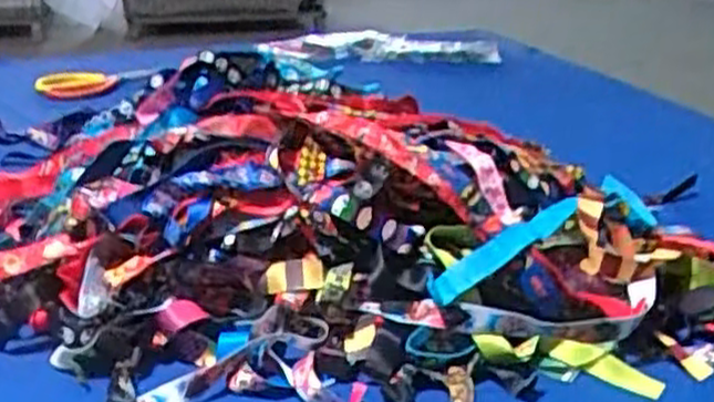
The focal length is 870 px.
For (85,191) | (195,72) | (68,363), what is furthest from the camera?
(195,72)

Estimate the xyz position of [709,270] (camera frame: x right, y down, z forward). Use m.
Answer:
(0.288, 0.057, 0.720)

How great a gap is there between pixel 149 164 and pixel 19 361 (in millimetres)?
178

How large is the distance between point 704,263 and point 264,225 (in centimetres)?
36.3

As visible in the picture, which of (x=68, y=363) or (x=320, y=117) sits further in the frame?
(x=320, y=117)

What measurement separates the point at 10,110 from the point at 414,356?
0.78 meters

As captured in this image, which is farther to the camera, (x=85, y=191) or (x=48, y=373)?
(x=85, y=191)

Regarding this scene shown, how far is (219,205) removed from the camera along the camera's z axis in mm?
641

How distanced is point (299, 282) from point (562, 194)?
236 millimetres

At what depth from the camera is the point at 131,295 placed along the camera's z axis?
0.63m

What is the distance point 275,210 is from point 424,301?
13.0 cm

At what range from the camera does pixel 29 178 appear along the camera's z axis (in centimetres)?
85.6

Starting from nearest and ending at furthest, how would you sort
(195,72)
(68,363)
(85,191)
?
(68,363), (85,191), (195,72)

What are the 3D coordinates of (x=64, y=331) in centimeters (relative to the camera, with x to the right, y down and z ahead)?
(-21.0, 9.4, 61.5)

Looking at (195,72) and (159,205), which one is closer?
(159,205)

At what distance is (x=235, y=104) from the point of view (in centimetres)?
81.6

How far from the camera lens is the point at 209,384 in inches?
22.89

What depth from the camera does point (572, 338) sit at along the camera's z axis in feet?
2.07

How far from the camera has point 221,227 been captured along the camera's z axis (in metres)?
0.65

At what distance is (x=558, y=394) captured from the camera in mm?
607

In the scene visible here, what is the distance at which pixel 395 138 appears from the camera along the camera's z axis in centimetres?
65.9

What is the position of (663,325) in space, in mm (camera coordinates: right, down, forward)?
(232, 94, 665)

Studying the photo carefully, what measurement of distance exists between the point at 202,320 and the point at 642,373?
32.0 centimetres
